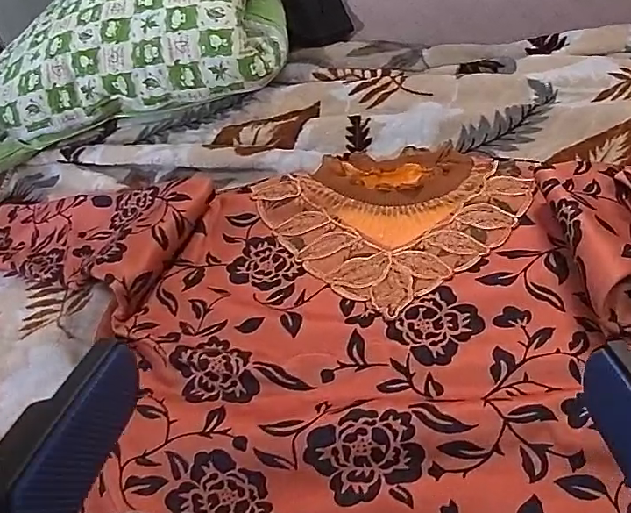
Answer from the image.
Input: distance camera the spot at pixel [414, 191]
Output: Looks like 52.3 centimetres.
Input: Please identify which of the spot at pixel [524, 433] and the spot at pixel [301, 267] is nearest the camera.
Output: Closer: the spot at pixel [524, 433]
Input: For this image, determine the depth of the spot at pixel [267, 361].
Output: The spot at pixel [267, 361] sits about 41.8 centimetres away.
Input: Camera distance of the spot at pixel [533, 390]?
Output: The camera is 35.3 centimetres from the spot at pixel [533, 390].
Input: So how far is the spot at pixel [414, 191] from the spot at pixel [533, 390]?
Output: The distance is about 24.1 centimetres.
